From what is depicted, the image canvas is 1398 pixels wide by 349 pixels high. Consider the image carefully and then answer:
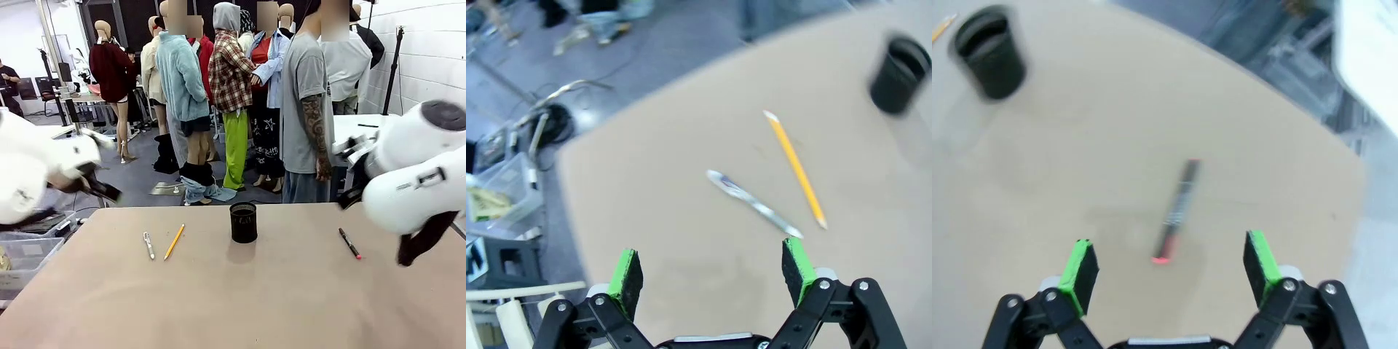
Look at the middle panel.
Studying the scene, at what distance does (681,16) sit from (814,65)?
5.496 ft

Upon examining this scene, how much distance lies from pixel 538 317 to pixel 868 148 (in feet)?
6.157

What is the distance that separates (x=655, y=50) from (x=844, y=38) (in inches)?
59.24

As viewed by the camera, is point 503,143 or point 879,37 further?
point 503,143

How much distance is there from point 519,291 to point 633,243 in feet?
3.448

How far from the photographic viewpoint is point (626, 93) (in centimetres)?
158.1

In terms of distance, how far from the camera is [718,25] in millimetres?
1579

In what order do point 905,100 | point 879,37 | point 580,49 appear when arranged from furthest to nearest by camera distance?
point 580,49
point 879,37
point 905,100

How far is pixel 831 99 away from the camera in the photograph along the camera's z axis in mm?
353

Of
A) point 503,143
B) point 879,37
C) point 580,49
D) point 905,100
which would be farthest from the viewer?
point 580,49

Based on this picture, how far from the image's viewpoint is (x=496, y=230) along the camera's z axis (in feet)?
4.899

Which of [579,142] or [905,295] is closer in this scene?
[905,295]

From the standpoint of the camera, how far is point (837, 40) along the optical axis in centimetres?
37.7

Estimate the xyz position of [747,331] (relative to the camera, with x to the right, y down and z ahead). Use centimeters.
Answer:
(6.3, 19.9, 29.7)

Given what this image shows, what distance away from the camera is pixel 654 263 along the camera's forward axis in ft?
1.148

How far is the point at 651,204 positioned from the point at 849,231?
277 mm

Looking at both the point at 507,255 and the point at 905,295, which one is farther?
the point at 507,255

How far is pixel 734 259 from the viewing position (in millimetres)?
328

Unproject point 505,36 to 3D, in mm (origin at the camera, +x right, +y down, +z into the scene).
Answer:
(-2356, -1728, 2250)

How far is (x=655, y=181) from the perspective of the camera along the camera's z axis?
0.381 m

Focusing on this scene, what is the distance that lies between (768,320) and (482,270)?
1.389m

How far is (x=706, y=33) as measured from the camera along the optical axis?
157.8 cm

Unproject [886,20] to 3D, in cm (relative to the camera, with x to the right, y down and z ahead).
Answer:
(38.3, -32.3, 36.6)
